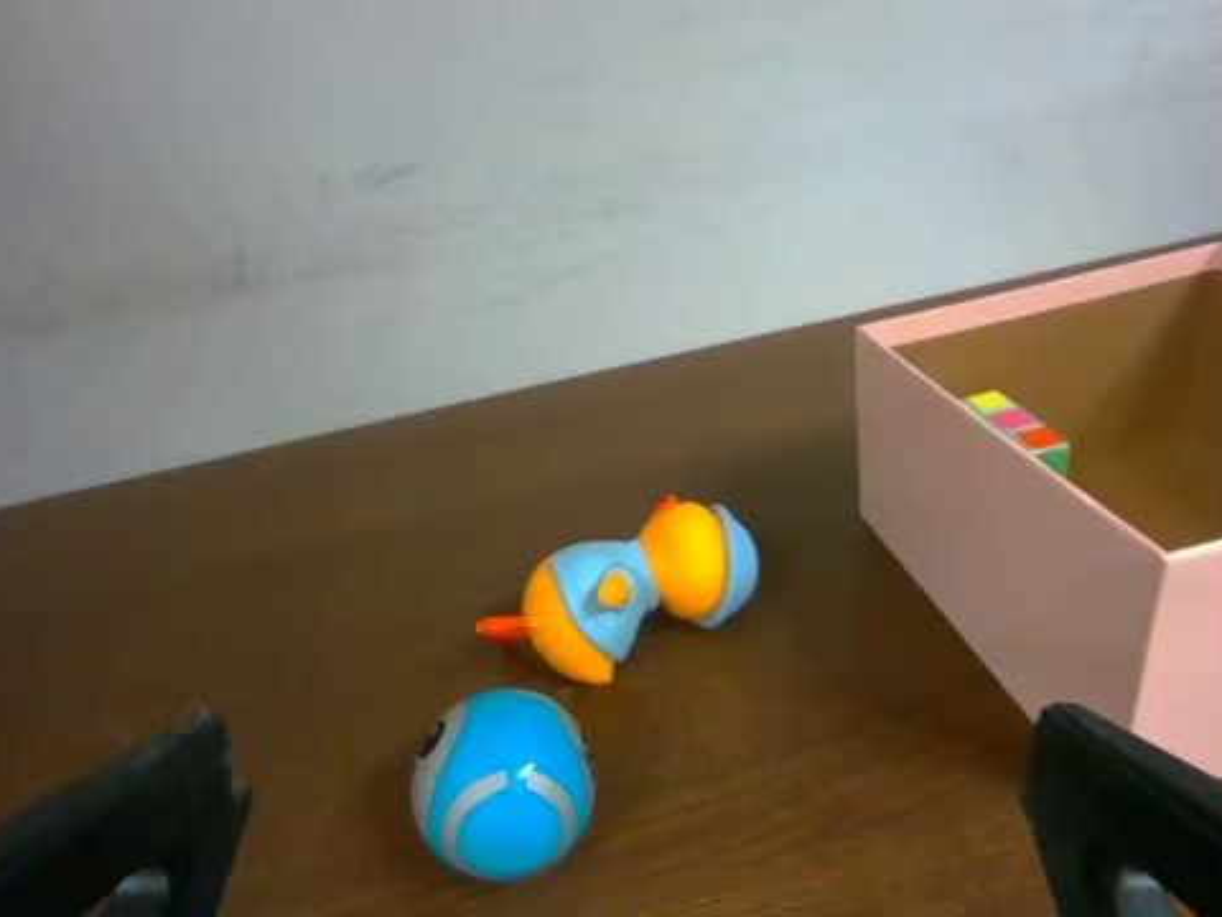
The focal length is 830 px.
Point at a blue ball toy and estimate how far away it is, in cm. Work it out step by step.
Pixel: (500, 773)
Edge pixels: (416, 814), (587, 756)
Apparent span = sqrt((587 - 416)^2 + (814 - 756)^2) = 181 px
Real span: about 5.5 cm
Depth = focal length * real span / apparent span = 830 * 5.5 / 181 = 25.2 cm
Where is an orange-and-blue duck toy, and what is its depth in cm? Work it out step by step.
Pixel: (681, 571)
Edge pixels: (532, 643), (747, 531)
Apparent span = sqrt((747 - 532)^2 + (643 - 531)^2) = 242 px
Real span: about 10.1 cm
Depth = focal length * real span / apparent span = 830 * 10.1 / 242 = 34.6 cm
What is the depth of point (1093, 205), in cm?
64.8
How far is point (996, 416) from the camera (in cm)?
36.9
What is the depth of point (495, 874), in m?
0.253
